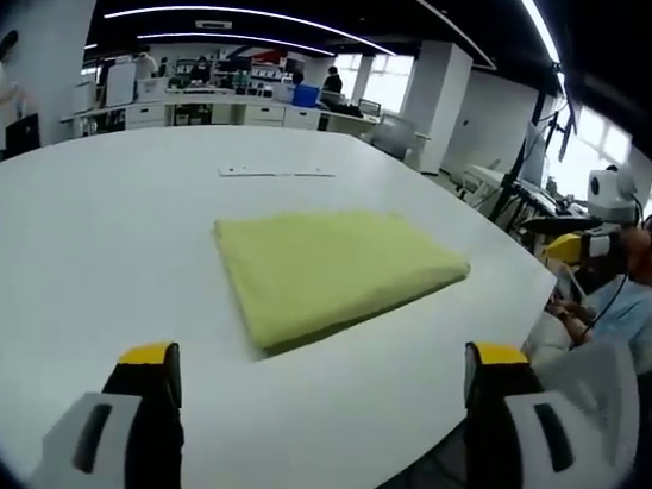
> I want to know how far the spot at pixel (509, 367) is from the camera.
Approximately 6.7cm.
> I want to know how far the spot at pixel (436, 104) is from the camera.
Approximately 356.8cm.
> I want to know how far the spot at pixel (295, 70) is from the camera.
Approximately 437.6cm.
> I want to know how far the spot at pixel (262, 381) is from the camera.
Approximately 18.2cm.
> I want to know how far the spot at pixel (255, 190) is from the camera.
Approximately 46.5cm.
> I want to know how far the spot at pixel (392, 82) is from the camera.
Approximately 497.4cm.
